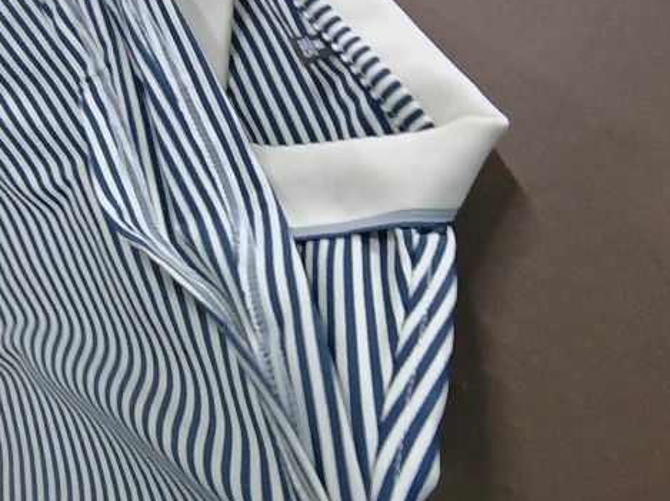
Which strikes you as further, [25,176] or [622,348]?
[25,176]

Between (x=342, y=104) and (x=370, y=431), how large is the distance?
12.4 centimetres

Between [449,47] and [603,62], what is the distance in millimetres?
55

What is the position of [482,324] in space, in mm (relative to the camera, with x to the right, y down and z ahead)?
(55, 28, 249)

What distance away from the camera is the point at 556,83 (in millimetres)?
241

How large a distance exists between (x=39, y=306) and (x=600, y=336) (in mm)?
243

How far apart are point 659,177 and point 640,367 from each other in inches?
2.60

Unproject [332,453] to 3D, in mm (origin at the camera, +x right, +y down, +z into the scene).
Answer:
(-1, 61, 201)

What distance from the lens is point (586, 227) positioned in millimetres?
239

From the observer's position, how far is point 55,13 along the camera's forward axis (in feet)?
0.937

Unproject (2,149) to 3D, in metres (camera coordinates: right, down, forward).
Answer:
(-0.156, -0.048, 0.303)

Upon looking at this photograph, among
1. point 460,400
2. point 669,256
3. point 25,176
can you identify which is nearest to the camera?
point 669,256

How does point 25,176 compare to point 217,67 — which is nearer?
point 217,67

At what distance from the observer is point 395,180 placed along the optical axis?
241mm

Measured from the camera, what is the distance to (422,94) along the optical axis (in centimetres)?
23.9

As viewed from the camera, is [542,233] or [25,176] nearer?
[542,233]

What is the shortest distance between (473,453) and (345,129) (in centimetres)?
13.2

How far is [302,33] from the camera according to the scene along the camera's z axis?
251 mm

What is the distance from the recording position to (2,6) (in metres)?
0.301

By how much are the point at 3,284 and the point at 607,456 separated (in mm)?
273

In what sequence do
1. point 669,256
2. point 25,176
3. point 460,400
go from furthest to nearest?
point 25,176 > point 460,400 > point 669,256

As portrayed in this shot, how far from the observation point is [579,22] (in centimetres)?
24.0

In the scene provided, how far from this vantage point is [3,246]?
0.312 meters
